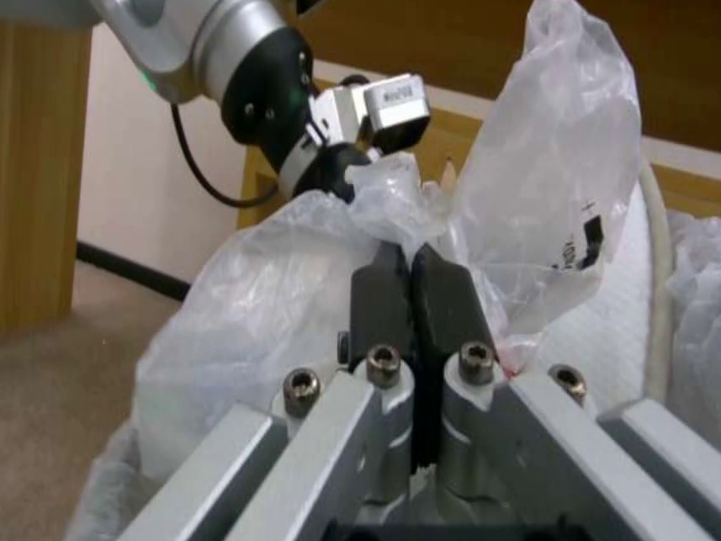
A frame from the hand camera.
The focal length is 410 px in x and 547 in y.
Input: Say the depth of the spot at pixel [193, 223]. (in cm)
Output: 117.2
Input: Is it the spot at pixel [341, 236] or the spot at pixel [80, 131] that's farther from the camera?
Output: spot at pixel [80, 131]
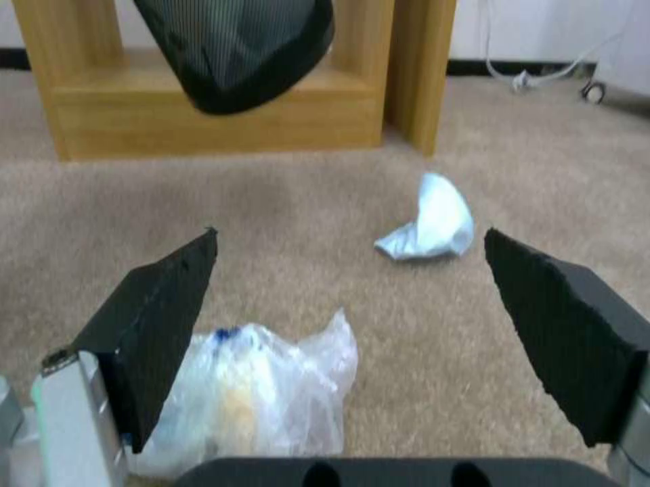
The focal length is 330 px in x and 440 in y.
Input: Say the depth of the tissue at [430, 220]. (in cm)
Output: 39.0
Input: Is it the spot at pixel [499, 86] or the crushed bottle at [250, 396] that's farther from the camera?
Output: spot at pixel [499, 86]
